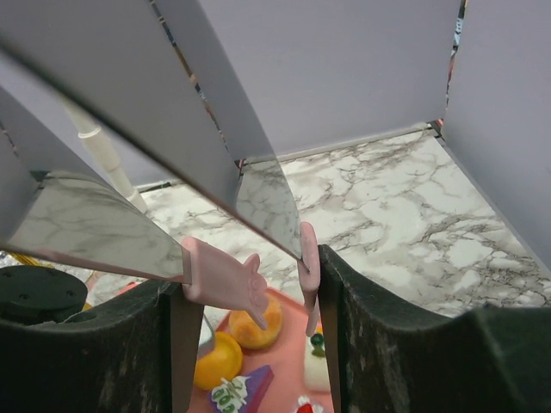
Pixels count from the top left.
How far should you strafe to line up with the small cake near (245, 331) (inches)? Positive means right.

-1.2

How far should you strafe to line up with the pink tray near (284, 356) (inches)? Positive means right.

0.5

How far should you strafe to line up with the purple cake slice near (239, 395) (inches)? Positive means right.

-1.3

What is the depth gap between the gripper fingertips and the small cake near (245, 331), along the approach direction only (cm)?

6.1

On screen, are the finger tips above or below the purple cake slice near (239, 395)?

above

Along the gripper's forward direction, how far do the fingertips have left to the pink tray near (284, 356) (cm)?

3.7

